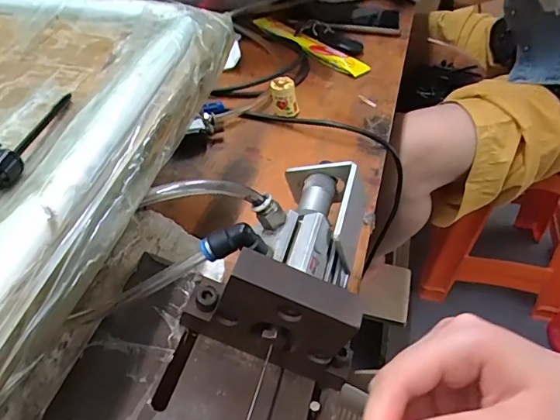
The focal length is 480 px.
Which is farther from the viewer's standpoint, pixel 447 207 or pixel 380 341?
pixel 380 341

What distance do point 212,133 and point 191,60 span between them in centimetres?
17.4

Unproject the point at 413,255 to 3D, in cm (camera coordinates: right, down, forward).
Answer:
(31.3, 10.7, 111.8)

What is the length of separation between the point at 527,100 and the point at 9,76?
28.44 inches

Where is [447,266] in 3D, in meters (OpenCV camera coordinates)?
(0.406, 0.136, 1.148)

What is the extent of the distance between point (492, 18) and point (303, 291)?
1.020 m

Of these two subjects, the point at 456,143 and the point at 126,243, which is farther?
the point at 456,143

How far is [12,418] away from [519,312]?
1.230 meters

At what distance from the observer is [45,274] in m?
0.195

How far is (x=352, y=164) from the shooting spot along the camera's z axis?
33.5 cm

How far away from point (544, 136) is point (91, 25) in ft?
2.218

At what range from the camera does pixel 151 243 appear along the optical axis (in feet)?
1.100

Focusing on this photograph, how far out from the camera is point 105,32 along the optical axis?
363 millimetres

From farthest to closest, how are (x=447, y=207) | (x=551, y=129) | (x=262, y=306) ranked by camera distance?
(x=447, y=207) → (x=551, y=129) → (x=262, y=306)

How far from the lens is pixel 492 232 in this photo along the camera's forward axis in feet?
4.599

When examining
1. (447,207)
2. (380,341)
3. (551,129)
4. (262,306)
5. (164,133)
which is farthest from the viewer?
(380,341)

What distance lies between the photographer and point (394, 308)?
3.331 feet

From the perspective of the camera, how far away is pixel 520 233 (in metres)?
1.406

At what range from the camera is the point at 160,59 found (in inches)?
12.06

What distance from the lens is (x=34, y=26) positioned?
36.0 centimetres

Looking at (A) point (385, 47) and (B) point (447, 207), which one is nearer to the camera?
(A) point (385, 47)

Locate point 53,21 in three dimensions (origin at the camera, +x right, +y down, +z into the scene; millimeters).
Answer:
(-174, -144, 364)

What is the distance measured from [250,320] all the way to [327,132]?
0.293 metres
